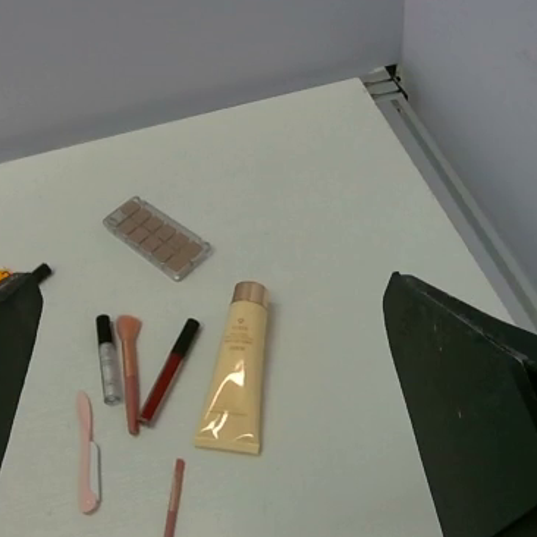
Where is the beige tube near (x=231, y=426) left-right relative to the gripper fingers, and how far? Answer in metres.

right: 0.02

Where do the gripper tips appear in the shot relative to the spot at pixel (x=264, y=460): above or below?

above

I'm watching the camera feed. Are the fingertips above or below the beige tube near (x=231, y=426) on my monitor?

above

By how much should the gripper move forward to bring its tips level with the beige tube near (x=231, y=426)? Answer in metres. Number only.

0.08

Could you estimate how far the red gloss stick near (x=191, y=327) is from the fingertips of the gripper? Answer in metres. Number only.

0.39

